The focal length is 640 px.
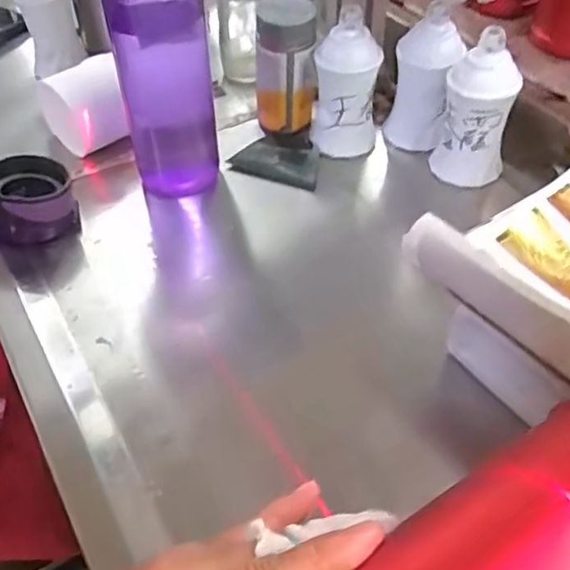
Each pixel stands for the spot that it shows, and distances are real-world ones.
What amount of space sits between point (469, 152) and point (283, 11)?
0.197 m

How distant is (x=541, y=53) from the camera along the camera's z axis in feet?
2.100

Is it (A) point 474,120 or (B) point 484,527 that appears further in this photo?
(A) point 474,120

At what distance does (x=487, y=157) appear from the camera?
1.764 feet

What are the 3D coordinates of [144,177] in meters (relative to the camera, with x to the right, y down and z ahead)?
(-0.125, -0.095, 0.568)

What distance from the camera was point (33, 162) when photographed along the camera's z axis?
20.45 inches

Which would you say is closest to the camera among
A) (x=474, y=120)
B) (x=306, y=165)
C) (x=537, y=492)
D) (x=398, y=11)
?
(x=537, y=492)

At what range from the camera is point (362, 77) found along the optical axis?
0.540 meters

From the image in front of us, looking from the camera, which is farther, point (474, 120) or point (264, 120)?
point (264, 120)

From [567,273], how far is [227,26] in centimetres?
42.2

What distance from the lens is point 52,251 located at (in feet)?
1.643

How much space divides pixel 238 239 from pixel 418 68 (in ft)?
0.723

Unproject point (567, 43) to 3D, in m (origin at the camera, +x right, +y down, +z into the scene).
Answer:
(0.265, -0.226, 0.624)

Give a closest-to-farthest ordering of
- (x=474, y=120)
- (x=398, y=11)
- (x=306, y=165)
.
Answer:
(x=474, y=120) → (x=306, y=165) → (x=398, y=11)

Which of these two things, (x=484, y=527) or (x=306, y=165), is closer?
(x=484, y=527)

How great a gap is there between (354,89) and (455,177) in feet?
0.371

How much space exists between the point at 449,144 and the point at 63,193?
0.314m

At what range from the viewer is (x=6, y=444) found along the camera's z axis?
2.392ft

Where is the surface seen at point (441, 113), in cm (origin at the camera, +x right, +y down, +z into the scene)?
(13.3, -14.6, 56.2)

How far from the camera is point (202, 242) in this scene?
614 mm

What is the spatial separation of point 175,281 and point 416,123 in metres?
0.269

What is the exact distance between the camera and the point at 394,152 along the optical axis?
0.598m

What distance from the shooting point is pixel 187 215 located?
550 mm
